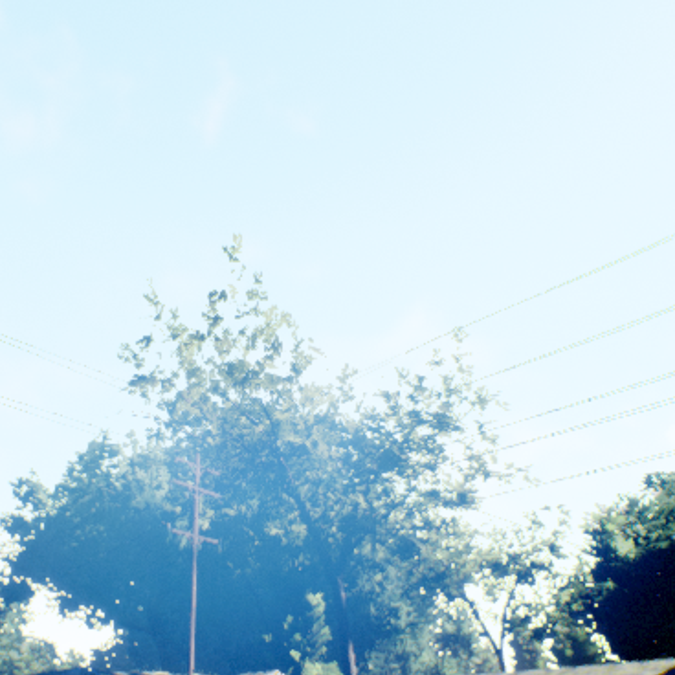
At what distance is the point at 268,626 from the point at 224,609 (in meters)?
5.17

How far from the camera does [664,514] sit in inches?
2004

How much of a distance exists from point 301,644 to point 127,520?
81.2 ft

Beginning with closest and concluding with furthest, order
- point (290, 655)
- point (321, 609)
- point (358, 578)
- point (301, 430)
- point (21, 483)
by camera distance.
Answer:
point (301, 430)
point (290, 655)
point (321, 609)
point (358, 578)
point (21, 483)

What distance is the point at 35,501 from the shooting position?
228ft

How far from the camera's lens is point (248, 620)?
5581 cm

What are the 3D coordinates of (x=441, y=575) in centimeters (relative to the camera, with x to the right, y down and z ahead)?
(856, 2095, 4925)

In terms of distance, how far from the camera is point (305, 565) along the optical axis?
57.3m

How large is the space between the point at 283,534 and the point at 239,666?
17.2 meters

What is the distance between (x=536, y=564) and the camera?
47.7 metres

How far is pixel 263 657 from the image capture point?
56033mm

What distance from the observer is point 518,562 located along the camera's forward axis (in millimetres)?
51127

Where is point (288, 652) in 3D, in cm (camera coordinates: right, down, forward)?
(-492, 3156, 5361)

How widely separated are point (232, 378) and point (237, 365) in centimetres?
160

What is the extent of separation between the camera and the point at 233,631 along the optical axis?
5688cm

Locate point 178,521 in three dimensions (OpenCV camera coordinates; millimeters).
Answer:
(-15642, 18493, 53423)

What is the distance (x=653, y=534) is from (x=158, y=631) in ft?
166

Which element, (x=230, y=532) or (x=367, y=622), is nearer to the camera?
(x=230, y=532)

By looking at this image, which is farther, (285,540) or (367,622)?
(367,622)

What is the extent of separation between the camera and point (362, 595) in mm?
64442

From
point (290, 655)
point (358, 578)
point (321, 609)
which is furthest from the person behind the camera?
point (358, 578)

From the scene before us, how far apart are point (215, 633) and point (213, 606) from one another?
10.4m
